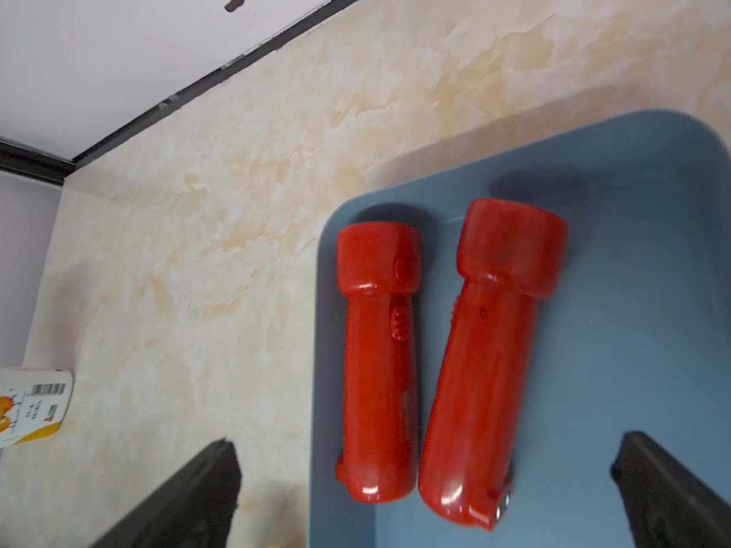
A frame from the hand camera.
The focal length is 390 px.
Operator: How far from the camera would you say the slate-blue storage box @ x=671, y=323 is? Answer in centimeters. Answer in JSON.
Robot: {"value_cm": 14.3}
Operator: How far away does the spot at x=614, y=517 sit from the point where this was shot? Answer in centimeters. Answer in JSON.
Robot: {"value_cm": 14.9}
Operator: So is the spot at x=237, y=218 further from the camera than 20 cm, would you say? Answer in JSON.
Robot: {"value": true}
